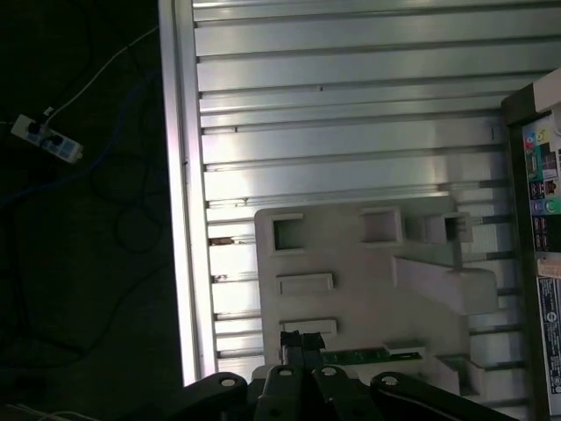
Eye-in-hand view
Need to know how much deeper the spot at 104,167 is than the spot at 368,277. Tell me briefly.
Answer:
The spot at 104,167 is farther by 82.5 centimeters.
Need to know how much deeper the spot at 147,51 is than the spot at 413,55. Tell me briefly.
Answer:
The spot at 147,51 is farther by 83.1 centimeters.
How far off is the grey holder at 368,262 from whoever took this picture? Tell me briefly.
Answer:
36.4 centimeters.
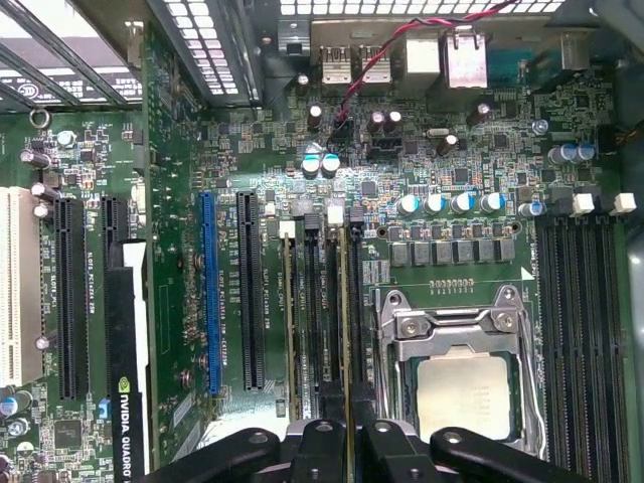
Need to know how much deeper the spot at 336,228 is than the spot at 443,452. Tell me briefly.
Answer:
The spot at 336,228 is farther by 7.3 centimeters.
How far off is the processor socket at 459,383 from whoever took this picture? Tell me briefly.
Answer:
18.3 centimeters.
